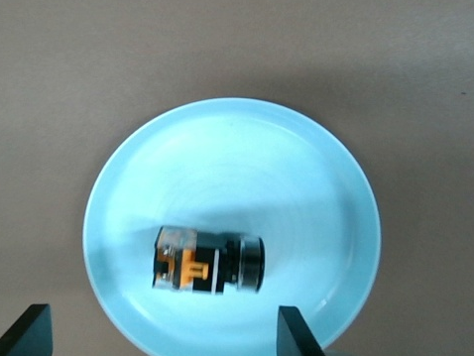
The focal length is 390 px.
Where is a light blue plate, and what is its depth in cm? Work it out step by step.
Location: (237, 165)
Endpoints: (101, 304), (360, 169)
Span in the image = √((360 - 101)² + (304 - 169)²) = 292 px
True span ≈ 18.5 cm
Distance from the camera = focal length · true span / span in the image = 390 · 18.5 / 292 = 24.7 cm
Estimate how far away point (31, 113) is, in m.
0.250
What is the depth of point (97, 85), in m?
0.244
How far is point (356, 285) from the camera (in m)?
0.244
